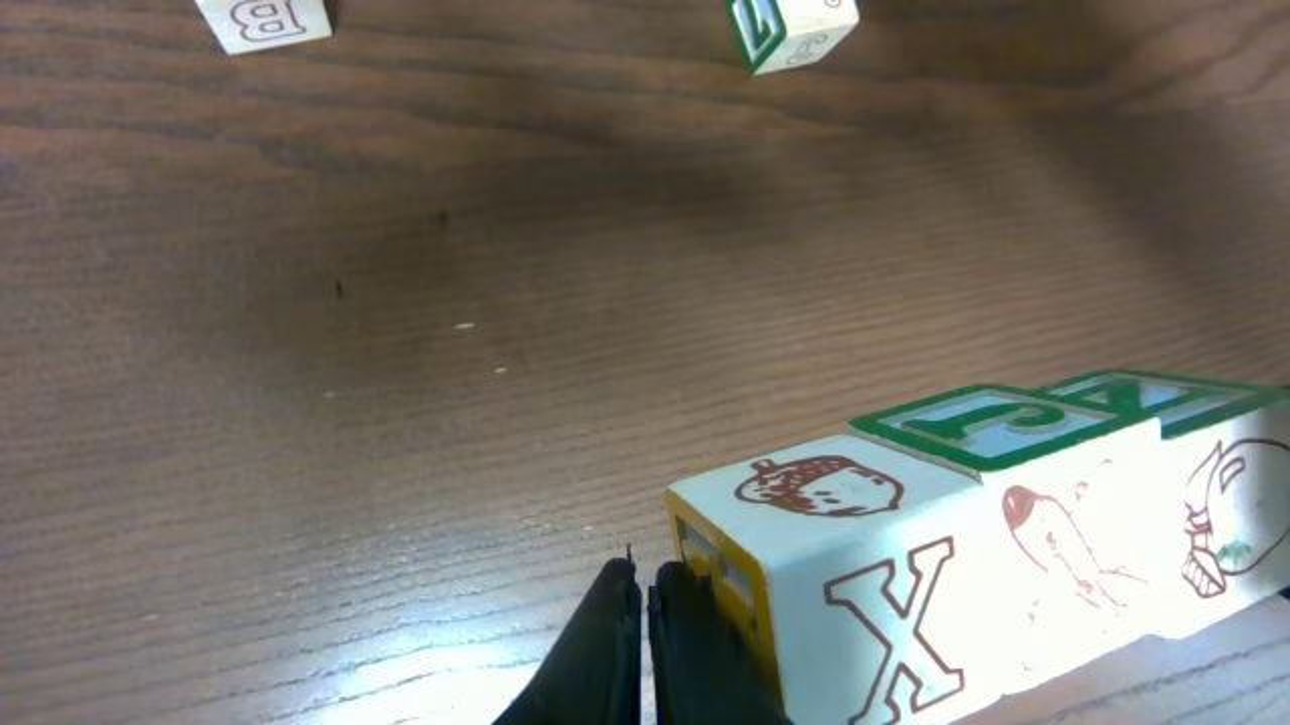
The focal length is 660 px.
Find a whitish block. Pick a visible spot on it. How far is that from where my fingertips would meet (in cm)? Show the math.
Where the fingertips would meet: pixel (643, 595), depth: about 9.5 cm
Whitish block: pixel (791, 31), depth: about 21.6 cm
Forward = object depth - fingertip depth = 21.6 - 9.5 = 12.1 cm
Right of the fingertips: about 4.8 cm
Down from the fingertips: about -14.4 cm
Distance = sqrt(forward^2 + right^2 + down^2) = sqrt(12.1^2 + 4.8^2 + (-14.4)^2) = 19.4 cm
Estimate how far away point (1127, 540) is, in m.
0.095
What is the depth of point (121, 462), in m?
0.177
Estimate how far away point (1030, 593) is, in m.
0.090
